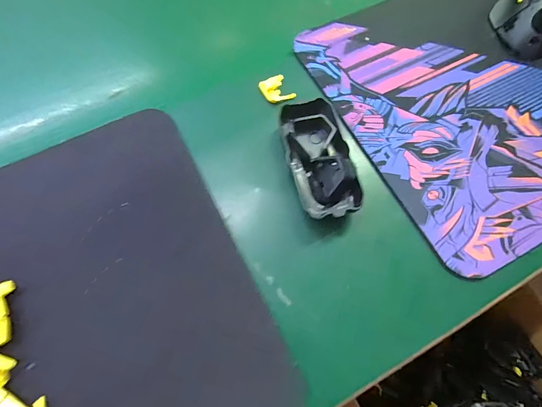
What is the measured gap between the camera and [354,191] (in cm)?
26.7

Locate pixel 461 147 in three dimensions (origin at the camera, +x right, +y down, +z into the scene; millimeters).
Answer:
(182, -54, 307)

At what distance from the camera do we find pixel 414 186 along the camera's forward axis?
0.956 feet

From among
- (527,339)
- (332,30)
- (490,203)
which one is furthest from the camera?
(527,339)

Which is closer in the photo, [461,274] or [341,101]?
[461,274]

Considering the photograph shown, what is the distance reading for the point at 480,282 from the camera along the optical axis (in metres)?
0.265

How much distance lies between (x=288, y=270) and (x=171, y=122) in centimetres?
18.2

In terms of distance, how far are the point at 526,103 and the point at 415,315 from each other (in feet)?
0.799

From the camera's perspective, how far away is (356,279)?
274mm

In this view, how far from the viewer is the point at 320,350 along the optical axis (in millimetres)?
252

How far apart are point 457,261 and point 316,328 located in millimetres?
130

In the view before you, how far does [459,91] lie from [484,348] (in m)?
0.606

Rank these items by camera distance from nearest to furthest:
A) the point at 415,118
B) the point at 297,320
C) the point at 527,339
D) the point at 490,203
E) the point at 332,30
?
the point at 297,320 < the point at 490,203 < the point at 415,118 < the point at 332,30 < the point at 527,339

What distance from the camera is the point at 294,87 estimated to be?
328mm

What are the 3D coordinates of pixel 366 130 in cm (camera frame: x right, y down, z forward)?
(9.2, -7.0, 31.3)

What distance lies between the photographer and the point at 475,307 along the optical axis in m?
0.259

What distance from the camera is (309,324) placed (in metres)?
0.259

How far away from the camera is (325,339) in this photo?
0.839 feet

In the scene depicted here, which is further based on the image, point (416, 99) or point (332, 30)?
point (332, 30)

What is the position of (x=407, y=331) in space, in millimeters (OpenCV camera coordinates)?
(108, 101, 255)

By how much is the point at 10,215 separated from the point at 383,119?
36.6cm

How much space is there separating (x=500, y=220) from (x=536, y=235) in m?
0.031
